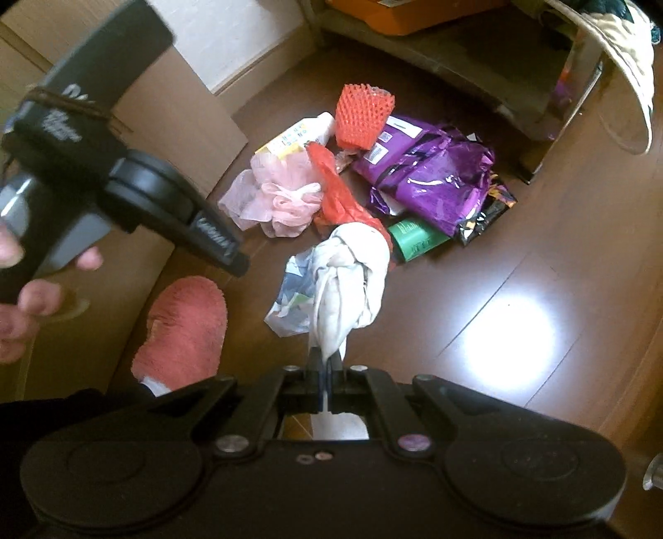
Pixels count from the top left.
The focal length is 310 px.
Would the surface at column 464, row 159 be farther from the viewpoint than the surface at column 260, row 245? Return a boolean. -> False
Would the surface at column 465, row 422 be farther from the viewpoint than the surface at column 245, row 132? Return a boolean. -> False
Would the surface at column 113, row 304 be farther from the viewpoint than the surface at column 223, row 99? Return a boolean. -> False
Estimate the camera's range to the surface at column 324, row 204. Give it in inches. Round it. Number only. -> 15
